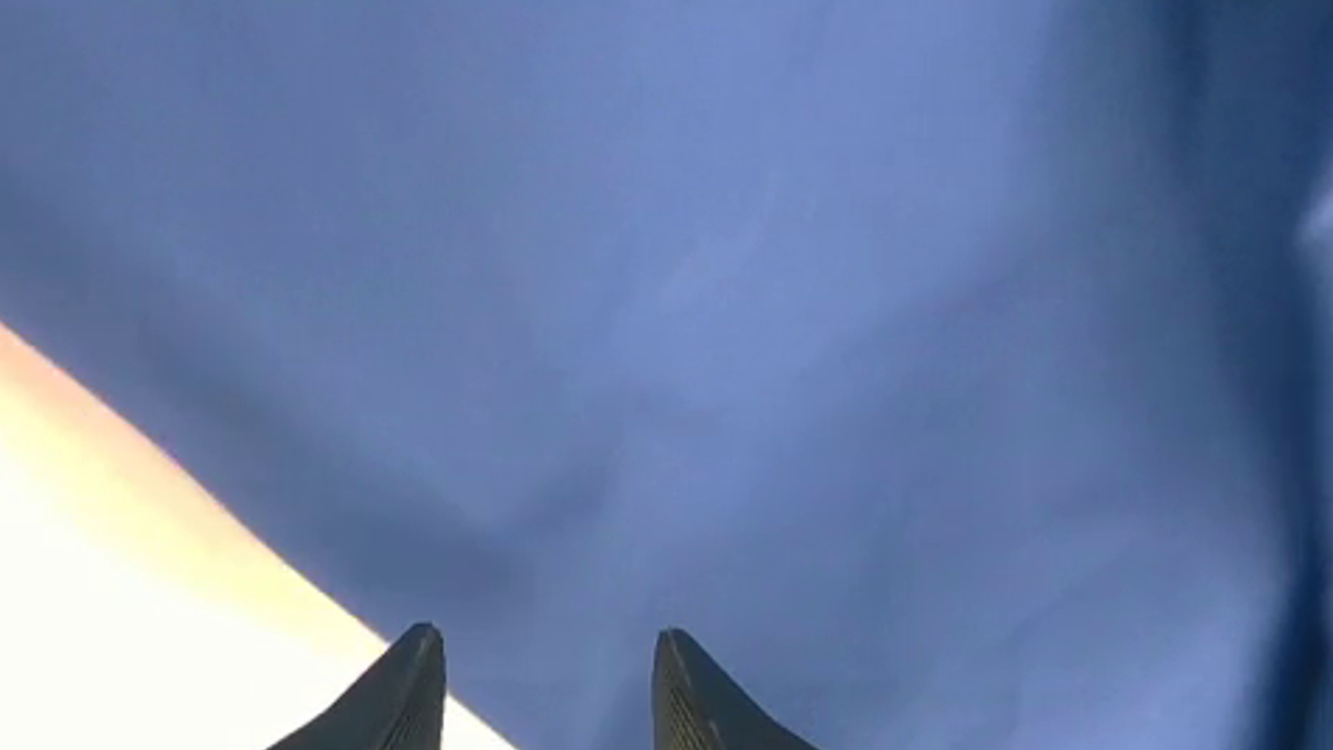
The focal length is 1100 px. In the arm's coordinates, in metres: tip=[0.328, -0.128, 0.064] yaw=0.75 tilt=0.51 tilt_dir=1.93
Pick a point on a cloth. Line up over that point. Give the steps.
Cloth: pixel (761, 251)
Where the gripper would land: (493, 526)
Gap right in the image: about 0.045 m
Gap up in the image: about 0.047 m
Image right, in the arm's axes = (cos(yaw), sin(yaw)) = (cos(0.75), sin(0.75)) = (0.732, 0.682)
Image up, in the arm's axes = (-sin(yaw), cos(yaw)) = (-0.682, 0.732)
Move = gap right * image right + gap up * image up = 0.045 * (0.732, 0.682) + 0.047 * (-0.682, 0.732) = (0.001, 0.065) m
Target = tip + move = (0.328, -0.128) + (0.001, 0.065) = (0.329, -0.063) m
Length of the move = sqrt(0.001^2 + 0.065^2) = 0.065 m
Lined up to begin with (within 0.02 m)? 0.065 >= 0.02, so no
